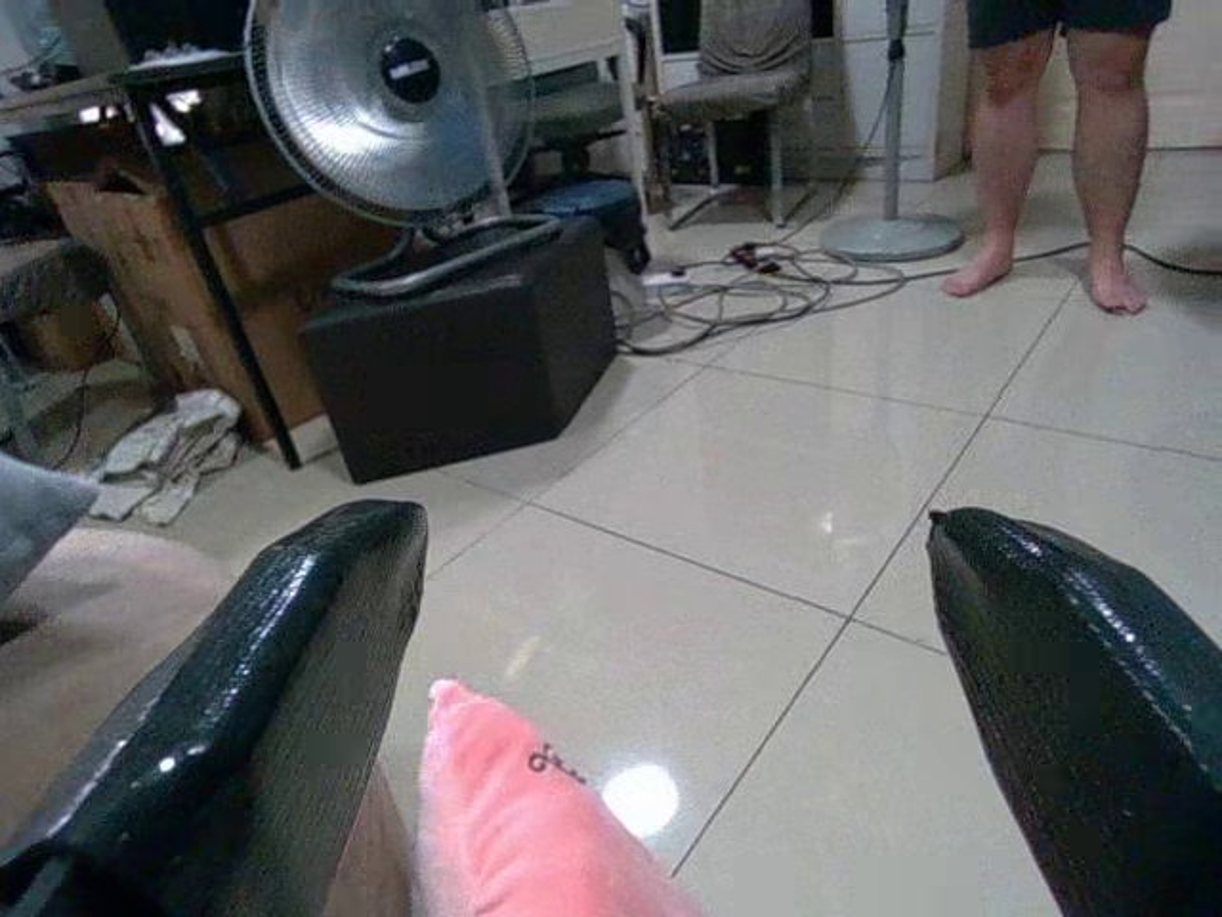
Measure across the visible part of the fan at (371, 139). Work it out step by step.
Actual size ~ 40.5 cm
Edge pixels: (285, 156), (530, 109)
Apparent size = sqrt((530 - 285)**2 + (156 - 109)**2) = 249 px
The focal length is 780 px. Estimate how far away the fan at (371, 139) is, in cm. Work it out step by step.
Distance from the camera = focal length * actual size / apparent size = 780 * 40.5 / 249 = 126.9 cm
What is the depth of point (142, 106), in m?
1.140
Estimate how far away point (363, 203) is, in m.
1.216
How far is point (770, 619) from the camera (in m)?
0.947
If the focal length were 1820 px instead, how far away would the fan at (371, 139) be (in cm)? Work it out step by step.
Distance from the camera = focal length * actual size / apparent size = 1820 * 40.5 / 249 = 296.0 cm
